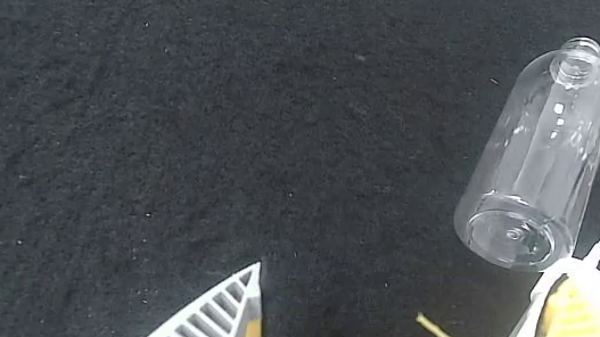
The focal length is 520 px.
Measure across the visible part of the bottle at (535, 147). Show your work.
Physical size ≈ 4.1 cm
Opposite edges: (496, 129), (594, 175)
Size in the image = √((594 - 496)² + (175 - 129)²) = 108 px
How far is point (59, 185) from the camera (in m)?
0.186
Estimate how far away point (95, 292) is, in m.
0.170
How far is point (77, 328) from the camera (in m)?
0.164
